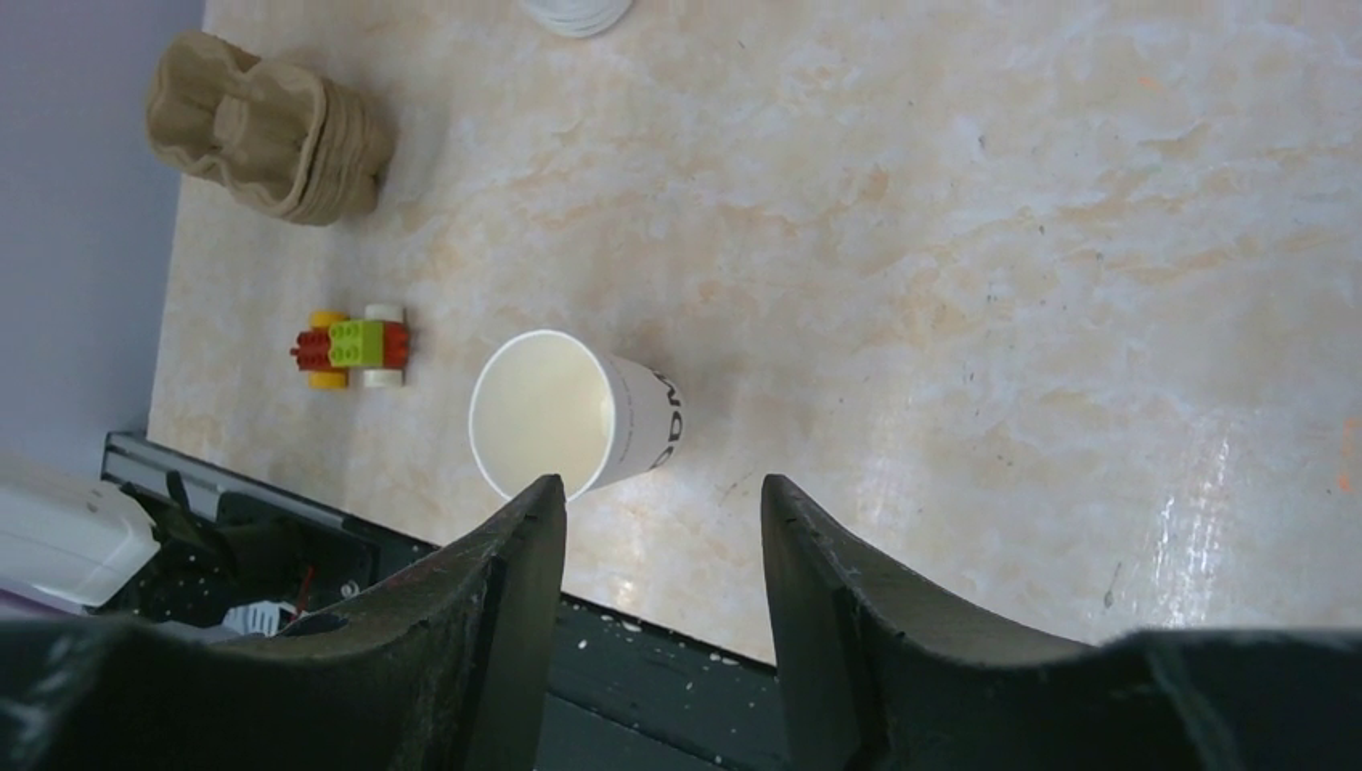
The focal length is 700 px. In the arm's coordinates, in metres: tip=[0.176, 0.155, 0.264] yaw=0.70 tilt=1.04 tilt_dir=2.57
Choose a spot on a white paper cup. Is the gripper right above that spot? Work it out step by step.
White paper cup: at (574, 413)
Spot straight below the gripper: (880, 471)
Gap right in the image ≈ -0.176 m
Gap up in the image ≈ 0.035 m
Image right, in the arm's axes = (cos(yaw), sin(yaw)) = (cos(0.70), sin(0.70)) = (0.765, 0.644)
Image up, in the arm's axes = (-sin(yaw), cos(yaw)) = (-0.644, 0.765)
Move = gap right · image right + gap up · image up = -0.176 · (0.765, 0.644) + 0.035 · (-0.644, 0.765) = (-0.157, -0.087) m
Goal = tip + move = (0.176, 0.155) + (-0.157, -0.087) = (0.019, 0.068) m
Distance to move = √((-0.157)² + (-0.087)²) = 0.179 m
Lined up (within 0.02 m)? 0.179 ≥ 0.02, so no
